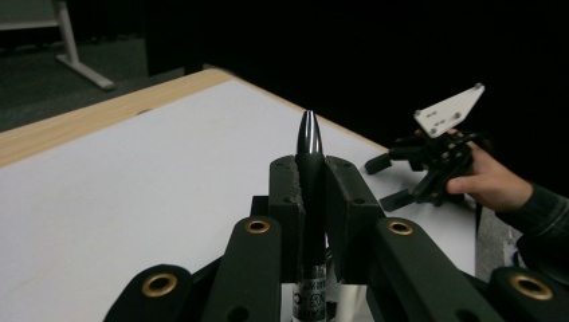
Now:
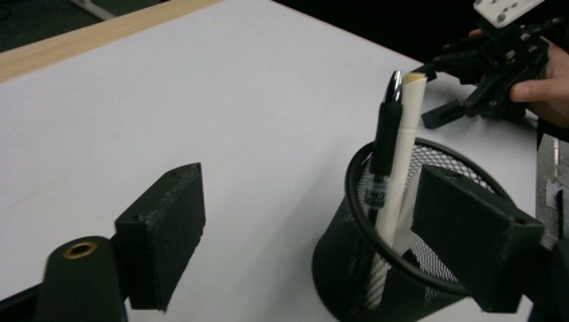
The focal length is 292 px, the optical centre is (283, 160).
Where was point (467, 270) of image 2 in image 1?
on the gripper
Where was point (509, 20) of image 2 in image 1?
[439, 133]
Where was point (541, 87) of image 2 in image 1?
[469, 183]
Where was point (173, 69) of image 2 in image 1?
[165, 152]
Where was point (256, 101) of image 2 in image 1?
[239, 185]
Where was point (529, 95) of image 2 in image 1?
[460, 189]
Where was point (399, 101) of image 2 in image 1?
moved
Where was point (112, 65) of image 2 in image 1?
[109, 148]
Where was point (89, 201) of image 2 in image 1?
[83, 287]
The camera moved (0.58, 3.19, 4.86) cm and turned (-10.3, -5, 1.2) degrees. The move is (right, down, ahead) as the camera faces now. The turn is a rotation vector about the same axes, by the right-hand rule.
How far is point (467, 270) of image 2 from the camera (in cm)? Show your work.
Same point in image 1: it moves with the camera, so can't triangulate
Estimated depth ≈ 7.6 cm
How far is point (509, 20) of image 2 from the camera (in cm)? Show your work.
Same point in image 1: (439, 133)
Lens distortion: small
Without the rotation = (439, 133) rotated by (10.3, 5, -1.2) degrees = (479, 72)
Parallax in y = 72 - 20 = 52 px
Pixels from centre = 72 - 160 = -88 px
Depth = (focal length × move down - pixels from centre × move ahead) / parallax = (292 × 3.19 - (-88) × 4.86) / 52 = (931.48 - (-427.68)) / 52 = 1359.16 / 52 = 26.1 cm
